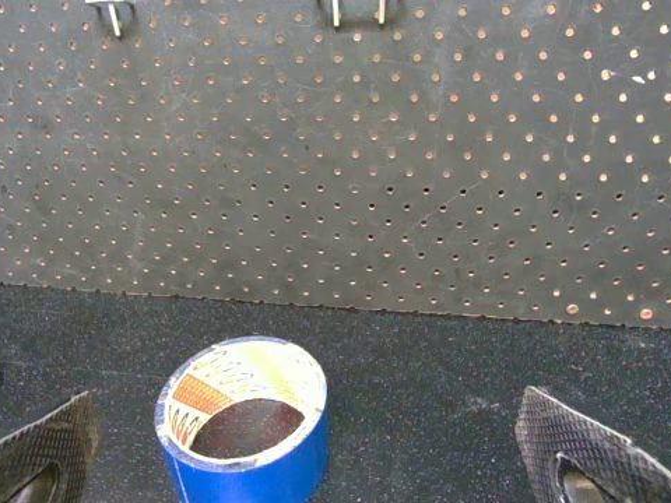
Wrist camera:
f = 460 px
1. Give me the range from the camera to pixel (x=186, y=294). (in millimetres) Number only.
401
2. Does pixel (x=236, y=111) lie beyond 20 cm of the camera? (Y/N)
Y
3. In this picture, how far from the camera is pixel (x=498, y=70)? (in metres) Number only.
0.30
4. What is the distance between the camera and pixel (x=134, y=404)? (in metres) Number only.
0.30
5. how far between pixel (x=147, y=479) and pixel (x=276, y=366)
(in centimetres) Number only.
10
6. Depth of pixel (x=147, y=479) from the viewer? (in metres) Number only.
0.25
